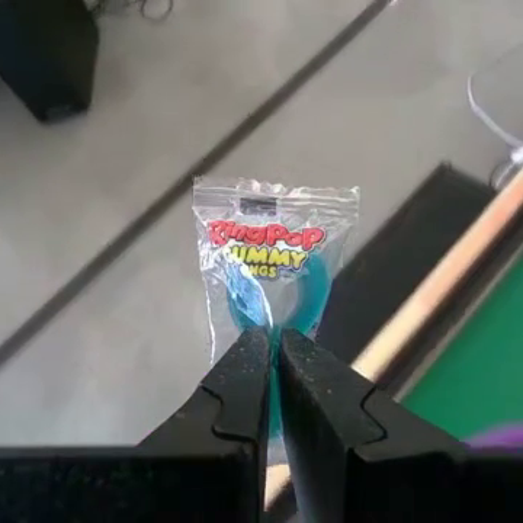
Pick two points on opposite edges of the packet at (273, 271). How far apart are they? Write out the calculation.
Actual size ≈ 3.0 cm
Endpoints: (201, 271), (334, 271)
Size in pixels = 334 − 201 = 133 px
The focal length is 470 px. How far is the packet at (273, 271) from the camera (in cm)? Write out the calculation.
Depth = focal length × actual size / size in pixels = 470 × 3.0 / 133 = 10.6 cm
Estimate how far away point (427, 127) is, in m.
1.534
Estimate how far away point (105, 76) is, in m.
2.226
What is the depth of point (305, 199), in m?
0.109
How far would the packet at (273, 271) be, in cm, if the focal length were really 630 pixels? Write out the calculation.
Depth = focal length × actual size / size in pixels = 630 × 3.0 / 133 = 14.2 cm
